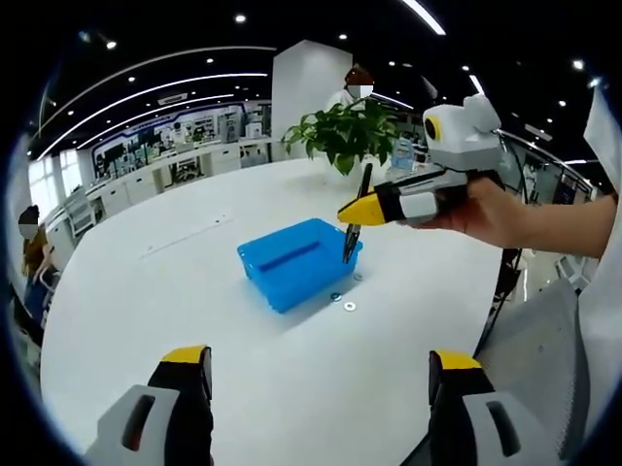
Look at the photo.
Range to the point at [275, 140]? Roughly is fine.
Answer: 241 centimetres.
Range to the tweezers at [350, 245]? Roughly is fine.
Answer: 23 centimetres.
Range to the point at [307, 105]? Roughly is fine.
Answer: 215 centimetres.
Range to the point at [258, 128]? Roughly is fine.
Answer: 253 centimetres.
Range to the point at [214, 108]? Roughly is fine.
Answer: 360 centimetres.
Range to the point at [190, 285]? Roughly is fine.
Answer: 30 centimetres.
